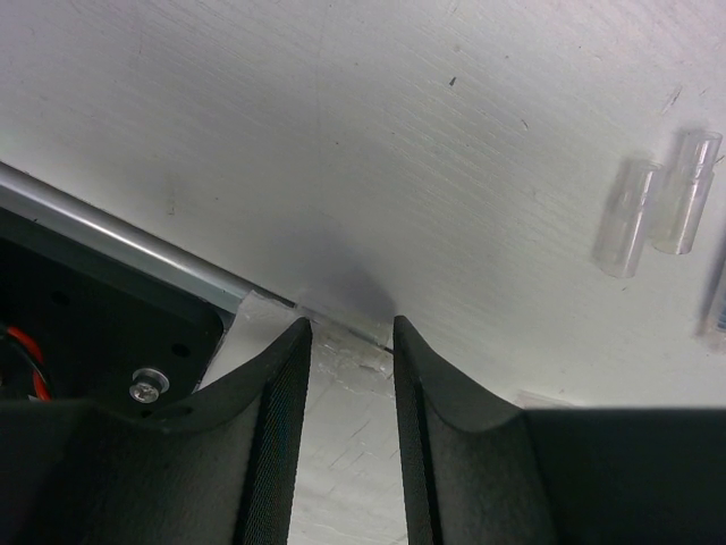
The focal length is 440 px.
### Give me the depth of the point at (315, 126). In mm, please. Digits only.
119

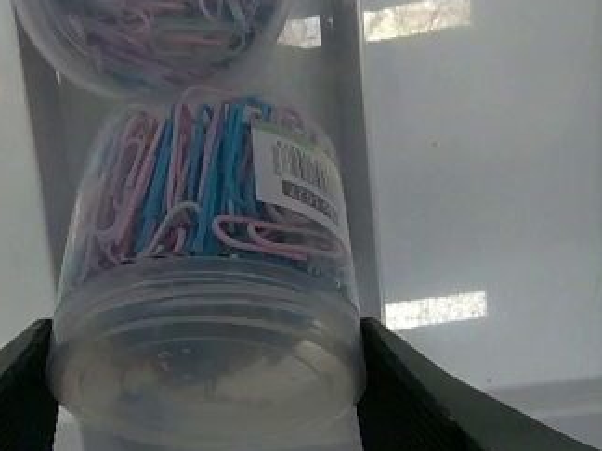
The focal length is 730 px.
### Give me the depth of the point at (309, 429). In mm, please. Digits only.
140

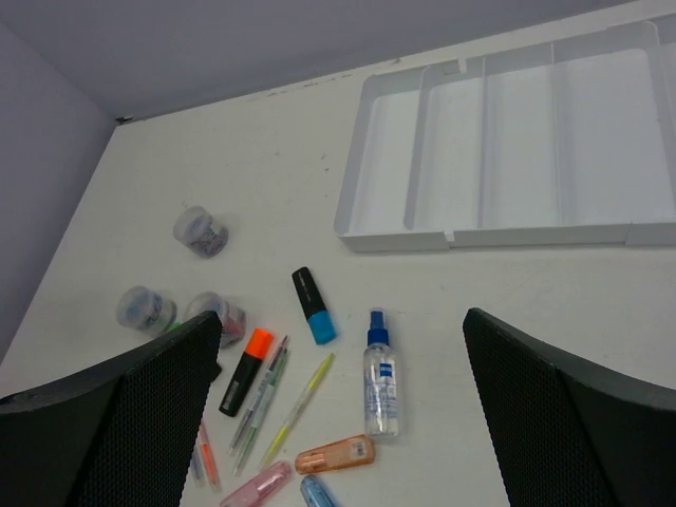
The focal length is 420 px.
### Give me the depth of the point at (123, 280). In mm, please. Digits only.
671

